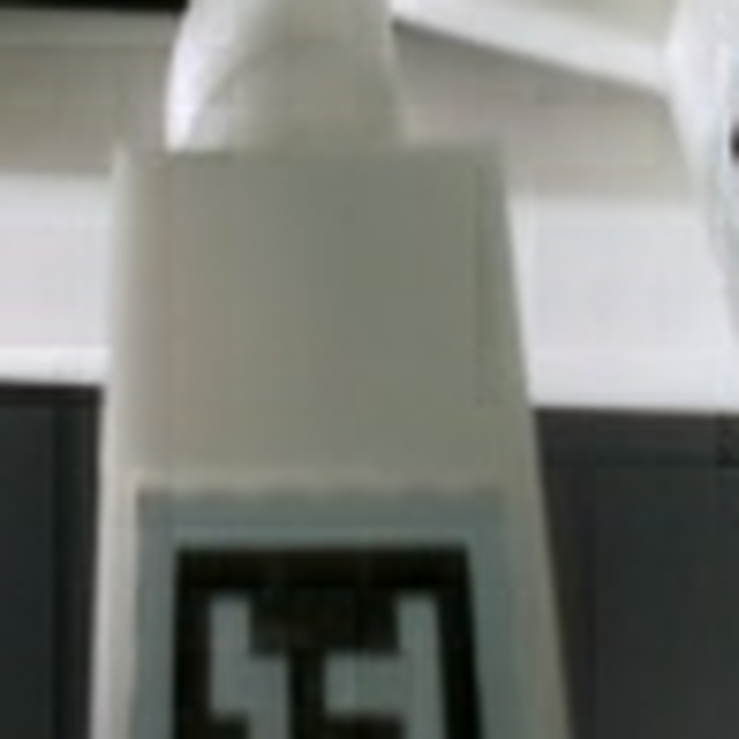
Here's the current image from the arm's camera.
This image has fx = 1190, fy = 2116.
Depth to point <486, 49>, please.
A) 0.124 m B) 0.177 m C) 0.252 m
B) 0.177 m
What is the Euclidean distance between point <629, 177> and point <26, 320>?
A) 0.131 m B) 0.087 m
B) 0.087 m
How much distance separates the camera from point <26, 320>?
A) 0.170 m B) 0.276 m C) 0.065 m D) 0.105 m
A) 0.170 m
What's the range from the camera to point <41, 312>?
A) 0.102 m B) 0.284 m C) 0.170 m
C) 0.170 m
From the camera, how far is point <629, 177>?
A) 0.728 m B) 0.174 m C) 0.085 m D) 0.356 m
B) 0.174 m
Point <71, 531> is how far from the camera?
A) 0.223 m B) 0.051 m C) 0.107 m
A) 0.223 m
